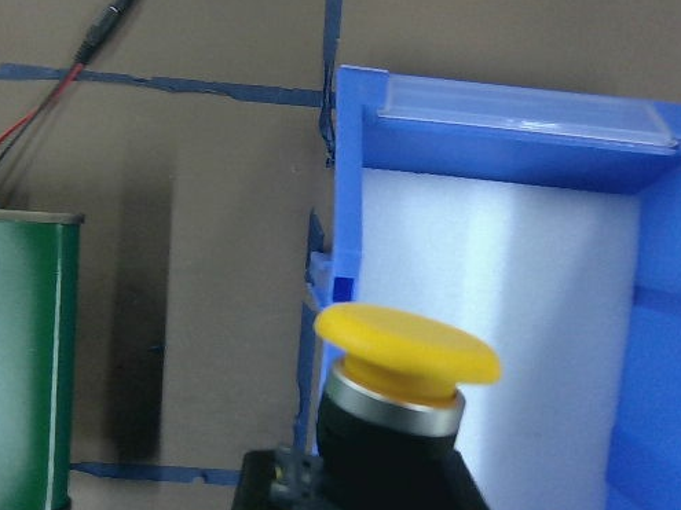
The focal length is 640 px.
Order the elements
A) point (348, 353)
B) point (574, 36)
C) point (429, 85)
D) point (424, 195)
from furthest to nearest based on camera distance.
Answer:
point (574, 36) > point (424, 195) > point (429, 85) > point (348, 353)

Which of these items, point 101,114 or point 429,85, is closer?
point 429,85

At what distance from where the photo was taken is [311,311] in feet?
1.298

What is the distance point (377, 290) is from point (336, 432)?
0.765 feet

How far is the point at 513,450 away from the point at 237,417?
0.167 metres

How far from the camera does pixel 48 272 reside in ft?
1.025

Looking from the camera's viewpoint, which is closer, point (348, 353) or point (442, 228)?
point (348, 353)

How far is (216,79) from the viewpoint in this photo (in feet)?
1.249

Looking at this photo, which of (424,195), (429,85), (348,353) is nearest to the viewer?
(348,353)

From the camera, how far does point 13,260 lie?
30.9 centimetres

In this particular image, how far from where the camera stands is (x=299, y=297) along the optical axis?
394mm

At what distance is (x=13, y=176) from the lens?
0.373 metres

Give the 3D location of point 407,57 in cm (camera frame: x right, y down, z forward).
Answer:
(4.0, -12.0, 39.0)

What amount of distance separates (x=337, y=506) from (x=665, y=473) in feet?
0.905

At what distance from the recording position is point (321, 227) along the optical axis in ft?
1.289

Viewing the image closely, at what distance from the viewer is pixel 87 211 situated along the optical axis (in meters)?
0.378

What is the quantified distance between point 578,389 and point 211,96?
278 millimetres

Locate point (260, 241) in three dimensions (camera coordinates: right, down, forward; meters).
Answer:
(-0.049, -0.008, 0.390)

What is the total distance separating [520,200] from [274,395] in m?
0.189

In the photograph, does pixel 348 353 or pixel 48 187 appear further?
pixel 48 187

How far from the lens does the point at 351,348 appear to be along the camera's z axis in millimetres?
143

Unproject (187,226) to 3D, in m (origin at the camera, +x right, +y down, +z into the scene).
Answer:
(-0.093, -0.018, 0.385)

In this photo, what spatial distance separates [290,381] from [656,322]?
0.693ft
